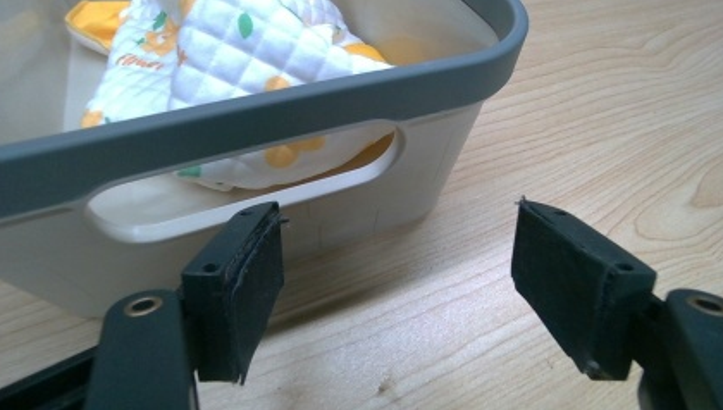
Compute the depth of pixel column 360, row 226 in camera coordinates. 15.5 cm
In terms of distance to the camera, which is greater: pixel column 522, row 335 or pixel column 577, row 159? pixel column 577, row 159
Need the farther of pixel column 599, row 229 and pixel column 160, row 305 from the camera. pixel column 599, row 229
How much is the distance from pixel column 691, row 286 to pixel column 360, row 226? 14.8 cm
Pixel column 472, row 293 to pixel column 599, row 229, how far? 7.8 cm
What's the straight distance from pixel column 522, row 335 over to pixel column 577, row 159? 11.4 cm
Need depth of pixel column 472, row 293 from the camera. 15.7 cm
